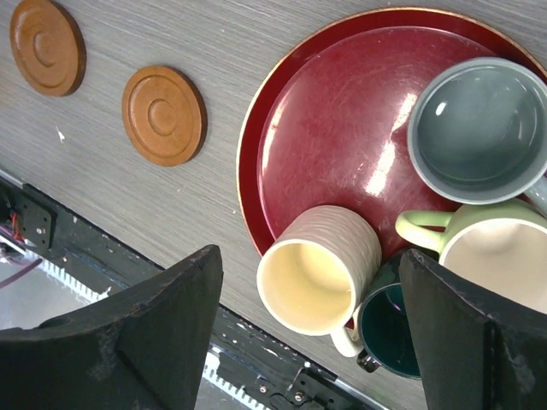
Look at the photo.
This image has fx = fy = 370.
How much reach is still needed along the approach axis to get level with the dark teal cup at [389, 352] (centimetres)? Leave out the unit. 2.8
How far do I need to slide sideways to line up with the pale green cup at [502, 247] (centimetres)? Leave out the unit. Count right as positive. +16.6
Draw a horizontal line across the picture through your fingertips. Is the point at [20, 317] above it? Nope
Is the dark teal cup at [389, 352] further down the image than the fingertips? Yep
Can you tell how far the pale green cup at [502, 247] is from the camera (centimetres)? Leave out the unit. 32.5
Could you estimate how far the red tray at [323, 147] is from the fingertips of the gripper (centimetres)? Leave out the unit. 22.6
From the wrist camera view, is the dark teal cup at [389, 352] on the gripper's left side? Nope
